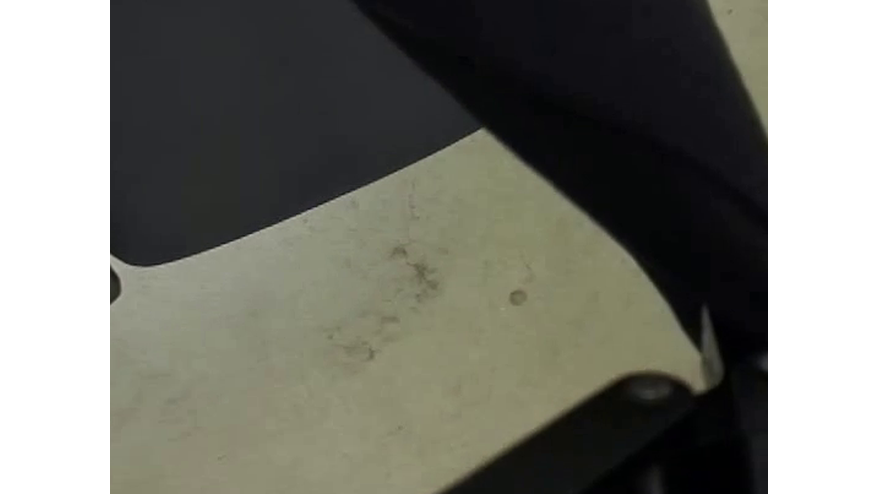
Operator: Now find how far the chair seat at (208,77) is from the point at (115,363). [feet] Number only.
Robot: 2.5
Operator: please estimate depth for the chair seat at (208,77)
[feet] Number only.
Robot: 3.2
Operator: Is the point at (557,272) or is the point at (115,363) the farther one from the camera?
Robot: point at (557,272)
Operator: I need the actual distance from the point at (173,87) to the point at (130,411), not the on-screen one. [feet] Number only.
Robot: 2.7
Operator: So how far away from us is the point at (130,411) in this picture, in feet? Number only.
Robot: 5.4
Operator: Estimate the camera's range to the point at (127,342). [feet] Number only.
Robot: 5.2
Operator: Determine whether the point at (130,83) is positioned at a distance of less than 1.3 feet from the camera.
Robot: no
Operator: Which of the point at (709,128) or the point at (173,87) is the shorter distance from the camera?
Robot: point at (709,128)
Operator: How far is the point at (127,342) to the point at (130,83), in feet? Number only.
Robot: 2.4
